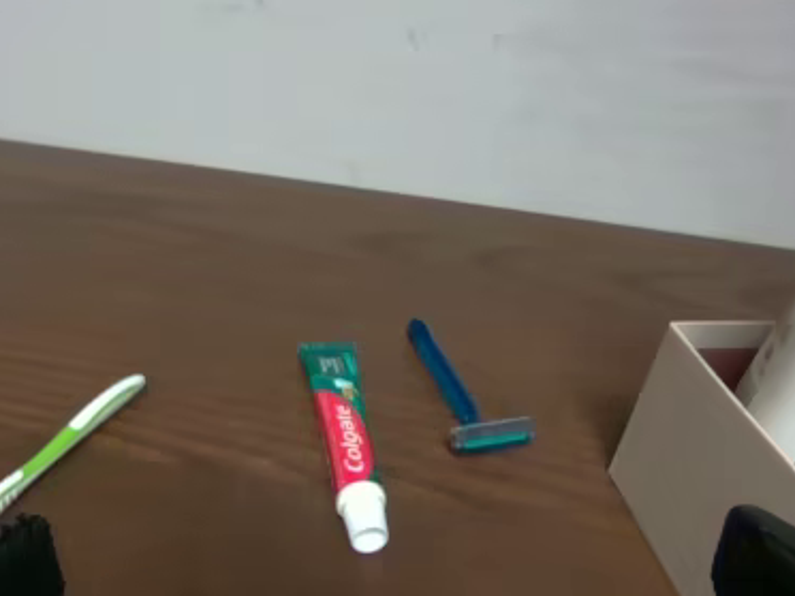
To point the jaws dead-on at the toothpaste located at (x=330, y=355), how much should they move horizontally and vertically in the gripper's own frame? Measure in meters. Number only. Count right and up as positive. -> (-0.024, -0.128)
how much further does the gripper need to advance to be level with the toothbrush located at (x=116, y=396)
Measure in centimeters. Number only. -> 21.8
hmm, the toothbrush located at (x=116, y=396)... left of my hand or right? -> left
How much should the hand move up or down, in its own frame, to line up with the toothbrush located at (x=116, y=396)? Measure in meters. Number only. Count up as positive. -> -0.122
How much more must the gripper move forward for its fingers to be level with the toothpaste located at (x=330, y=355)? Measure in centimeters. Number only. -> 26.8
